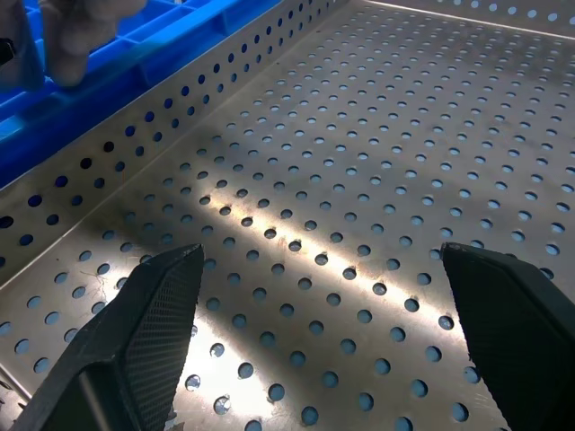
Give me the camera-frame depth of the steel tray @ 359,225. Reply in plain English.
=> 7.6 in or so.
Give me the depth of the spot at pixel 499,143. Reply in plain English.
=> 8.8 in or so.
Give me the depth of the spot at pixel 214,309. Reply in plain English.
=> 6.7 in or so.
